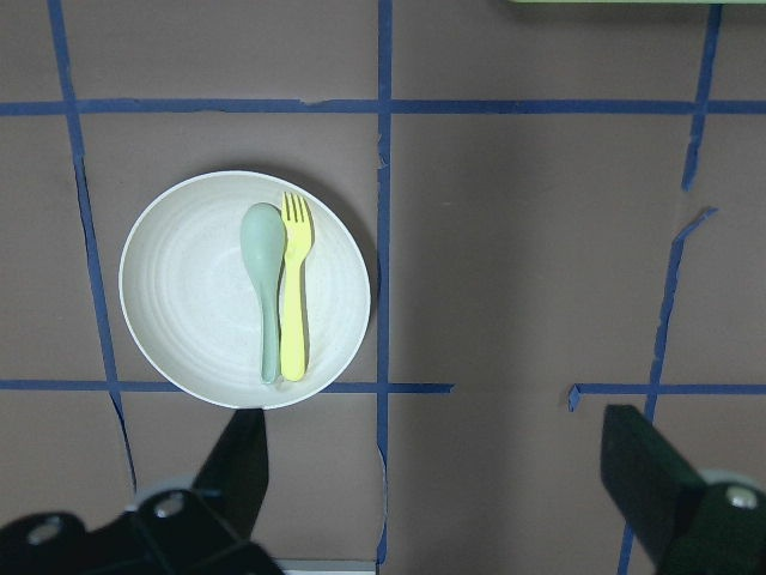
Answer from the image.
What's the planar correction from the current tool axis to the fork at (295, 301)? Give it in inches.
To line the gripper up with the fork at (295, 301) in its own frame, it should move 3.9 in to the left and 1.4 in down.
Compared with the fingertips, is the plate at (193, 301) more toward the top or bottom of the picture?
The plate at (193, 301) is closer to the top edge than the fingertips.
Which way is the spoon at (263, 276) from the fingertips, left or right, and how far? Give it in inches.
Something like 4.8 in to the left.
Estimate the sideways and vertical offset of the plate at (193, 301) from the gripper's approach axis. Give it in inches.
Move the gripper 7.4 in to the left and 1.6 in down.
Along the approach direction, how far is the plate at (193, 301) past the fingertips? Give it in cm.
Approximately 31.0 cm.
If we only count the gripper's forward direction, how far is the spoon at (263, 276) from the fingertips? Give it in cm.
29.2 cm more.
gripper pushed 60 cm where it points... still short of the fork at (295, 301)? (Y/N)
N
